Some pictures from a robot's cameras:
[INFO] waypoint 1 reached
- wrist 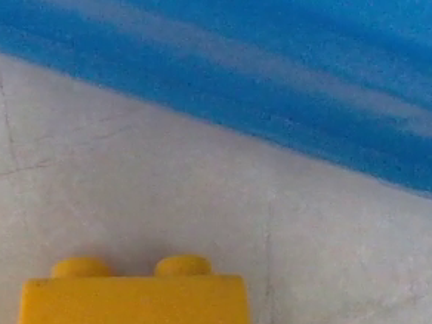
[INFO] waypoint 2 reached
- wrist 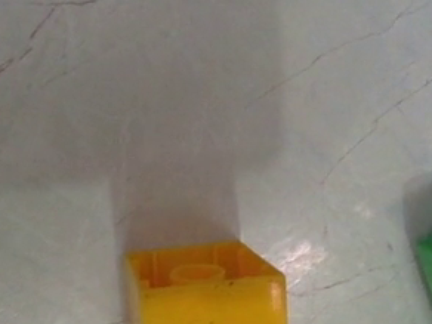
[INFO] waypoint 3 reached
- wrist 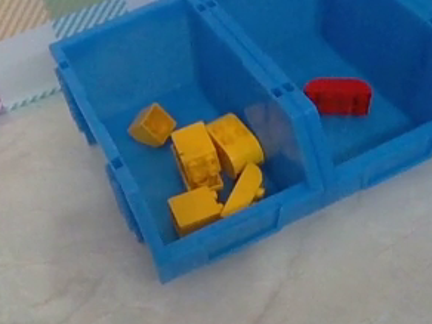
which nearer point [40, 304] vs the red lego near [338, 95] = Point [40, 304]
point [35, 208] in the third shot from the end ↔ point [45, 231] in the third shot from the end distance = 4 mm
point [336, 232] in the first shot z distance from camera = 99 mm
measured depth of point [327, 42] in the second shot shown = 157 mm
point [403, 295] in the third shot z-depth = 486 mm
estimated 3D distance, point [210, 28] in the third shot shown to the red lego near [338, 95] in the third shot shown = 141 mm
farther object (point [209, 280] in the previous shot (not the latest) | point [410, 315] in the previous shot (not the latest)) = Point [410, 315] in the previous shot (not the latest)
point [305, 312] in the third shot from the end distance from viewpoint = 99 mm
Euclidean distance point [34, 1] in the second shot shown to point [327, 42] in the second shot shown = 75 mm
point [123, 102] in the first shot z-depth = 92 mm
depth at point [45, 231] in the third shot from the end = 90 mm
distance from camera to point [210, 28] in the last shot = 542 mm
